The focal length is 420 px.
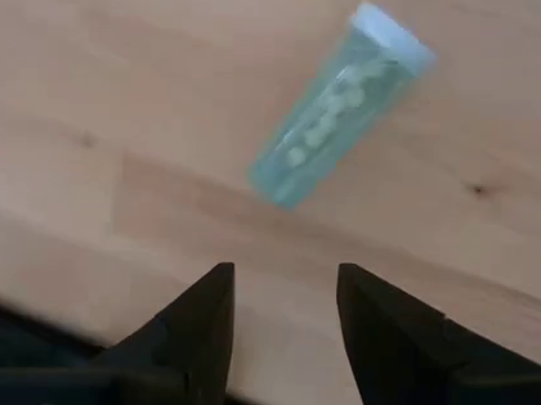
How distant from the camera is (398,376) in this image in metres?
0.076

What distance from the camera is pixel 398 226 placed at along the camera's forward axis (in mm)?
159

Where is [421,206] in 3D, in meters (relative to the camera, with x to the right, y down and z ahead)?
(0.055, 0.001, 0.155)

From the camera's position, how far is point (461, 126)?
0.477 feet

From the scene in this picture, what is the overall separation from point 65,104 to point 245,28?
0.079 metres

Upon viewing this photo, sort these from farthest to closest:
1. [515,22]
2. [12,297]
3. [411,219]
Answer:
[12,297] > [411,219] > [515,22]

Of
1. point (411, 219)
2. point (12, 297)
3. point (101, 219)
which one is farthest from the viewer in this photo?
point (12, 297)

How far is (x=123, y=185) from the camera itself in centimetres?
17.1

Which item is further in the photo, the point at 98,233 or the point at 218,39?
the point at 98,233

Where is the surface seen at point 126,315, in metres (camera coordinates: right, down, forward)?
(-0.067, 0.053, 0.191)

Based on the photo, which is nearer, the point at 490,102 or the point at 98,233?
the point at 490,102

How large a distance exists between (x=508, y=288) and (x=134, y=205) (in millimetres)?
150

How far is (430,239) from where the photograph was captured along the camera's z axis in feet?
0.519

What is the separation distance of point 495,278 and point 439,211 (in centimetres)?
3.4

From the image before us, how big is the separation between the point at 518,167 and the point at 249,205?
9.6 centimetres

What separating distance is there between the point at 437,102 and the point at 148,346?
0.410 feet

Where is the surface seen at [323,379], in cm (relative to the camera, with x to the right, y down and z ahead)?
(2.3, 7.9, 18.4)

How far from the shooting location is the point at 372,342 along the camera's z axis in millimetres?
86

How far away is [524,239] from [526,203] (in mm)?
14

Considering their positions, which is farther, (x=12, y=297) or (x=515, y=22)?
(x=12, y=297)

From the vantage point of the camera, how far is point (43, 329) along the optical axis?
201 mm

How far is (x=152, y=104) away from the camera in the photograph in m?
0.159

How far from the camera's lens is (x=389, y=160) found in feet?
0.499
